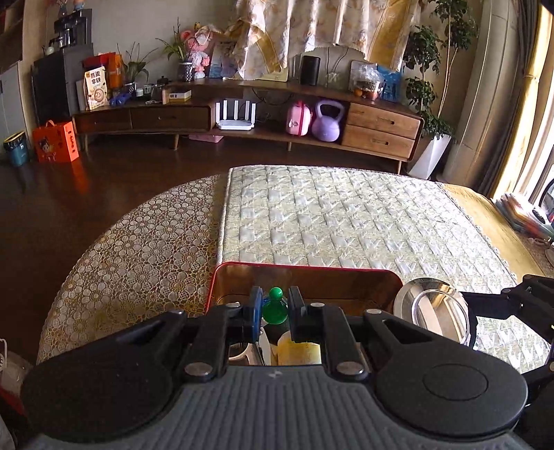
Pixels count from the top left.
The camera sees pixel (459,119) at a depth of 56.4 inches.
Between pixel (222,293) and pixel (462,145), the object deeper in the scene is pixel (462,145).
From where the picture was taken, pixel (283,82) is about 60.1 inches away.
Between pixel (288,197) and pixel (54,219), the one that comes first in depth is pixel (288,197).
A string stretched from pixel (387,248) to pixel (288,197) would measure 7.1 inches.
